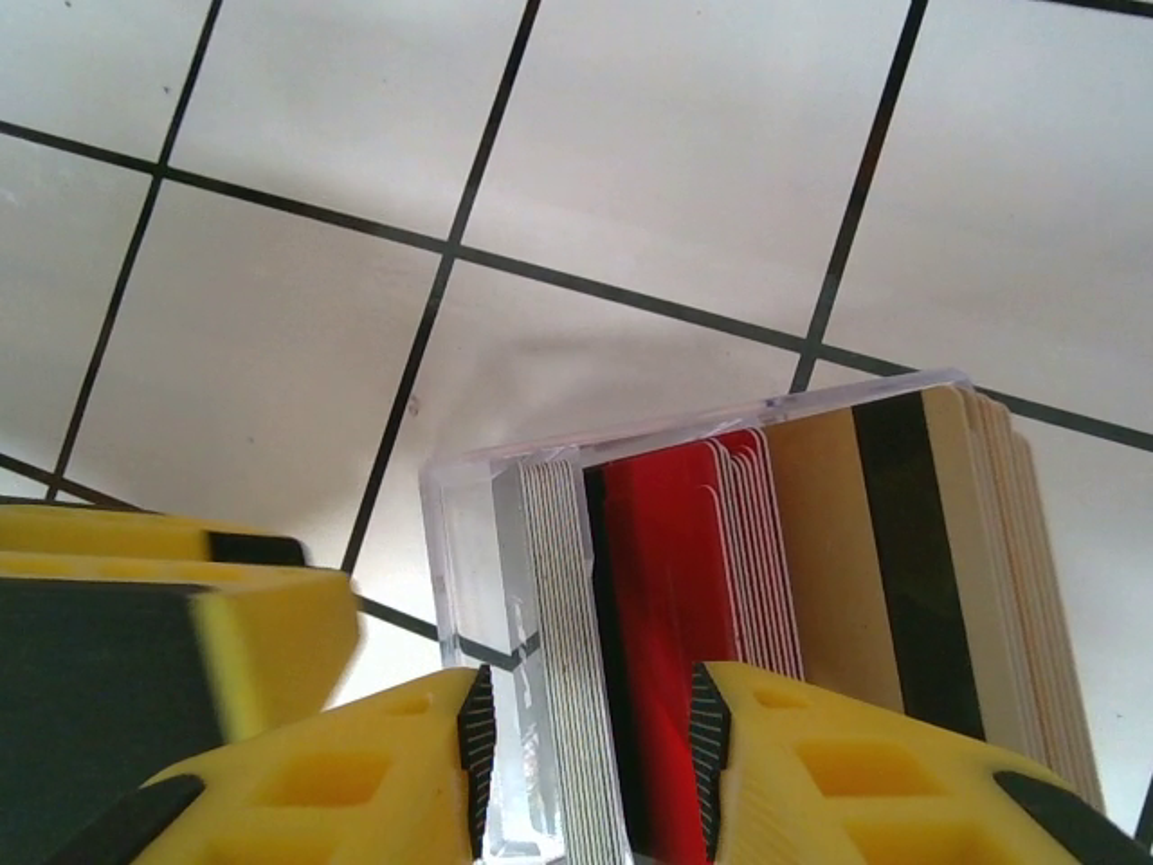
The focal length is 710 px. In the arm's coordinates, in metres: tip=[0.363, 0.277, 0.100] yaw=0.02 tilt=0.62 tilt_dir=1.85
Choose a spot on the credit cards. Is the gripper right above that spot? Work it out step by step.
Credit cards: pixel (658, 597)
Going straight down, the gripper lands at: (627, 654)
Gap right in the image ≈ 0.006 m
Gap up in the image ≈ 0.011 m
Image right, in the arm's axes = (cos(yaw), sin(yaw)) = (cos(0.02), sin(0.02)) = (1.000, 0.020)
Image up, in the arm's axes = (-sin(yaw), cos(yaw)) = (-0.020, 1.000)
Move = gap right × image right + gap up × image up = 0.006 × (1.000, 0.020) + 0.011 × (-0.020, 1.000) = (0.006, 0.011) m
New position = tip + move = (0.363, 0.277) + (0.006, 0.011) = (0.369, 0.288) m
Length of the move = √(0.006² + 0.011²) = 0.013 m
Lined up (within 0.02 m)? 0.013 < 0.02, so yes
